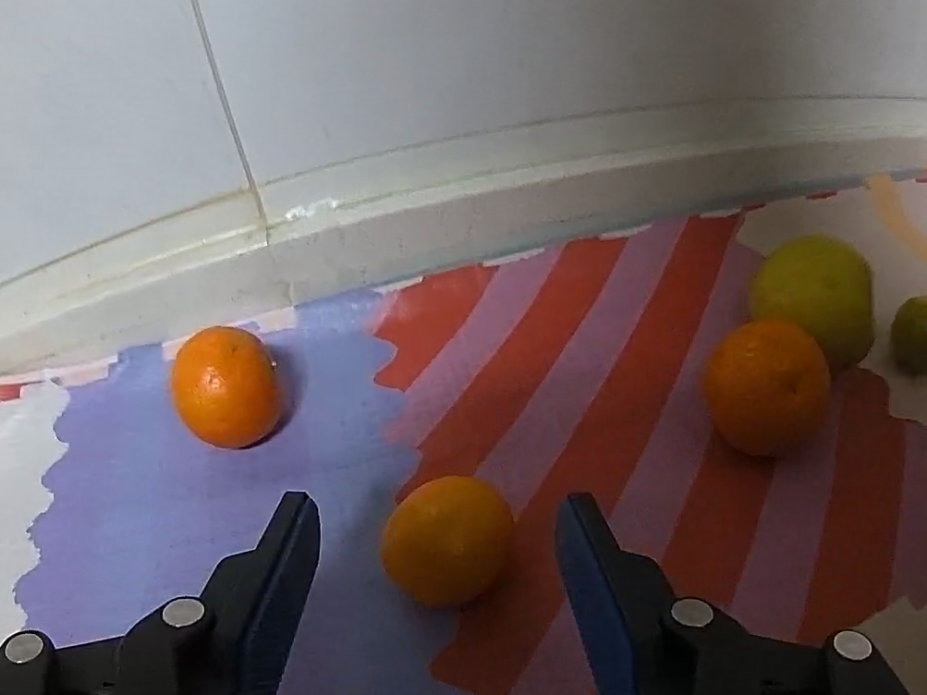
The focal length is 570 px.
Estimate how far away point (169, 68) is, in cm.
17.4
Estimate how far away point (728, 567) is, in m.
0.132
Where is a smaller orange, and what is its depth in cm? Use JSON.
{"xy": [224, 380], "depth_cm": 17.3}
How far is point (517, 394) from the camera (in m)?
0.193
